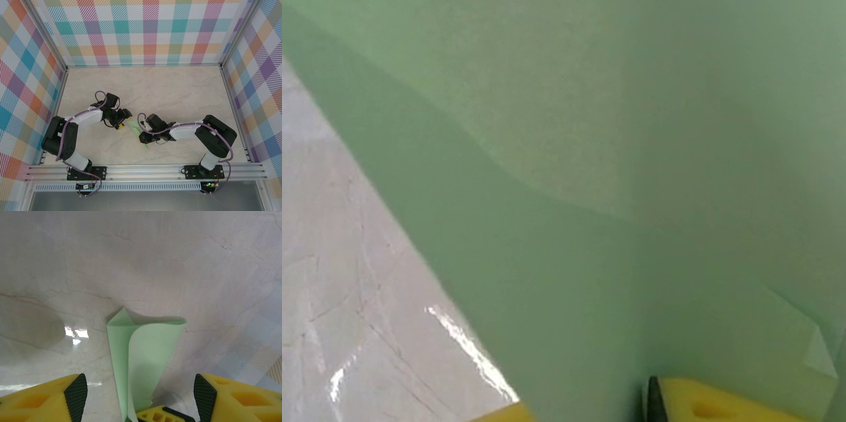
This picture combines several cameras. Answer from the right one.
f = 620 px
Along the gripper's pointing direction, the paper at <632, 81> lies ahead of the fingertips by 0.8 in.
